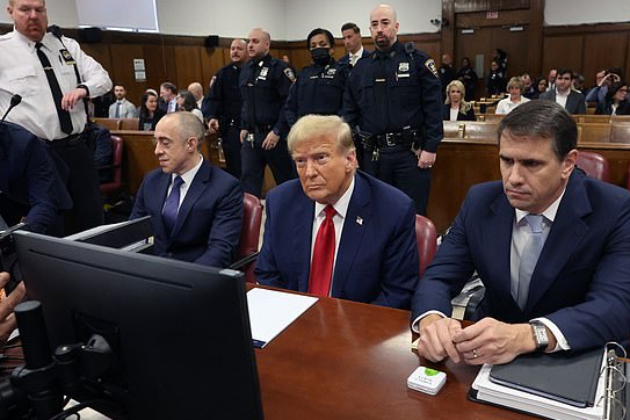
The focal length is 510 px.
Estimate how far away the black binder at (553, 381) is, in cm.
107.7
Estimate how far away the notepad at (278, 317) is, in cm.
149.1
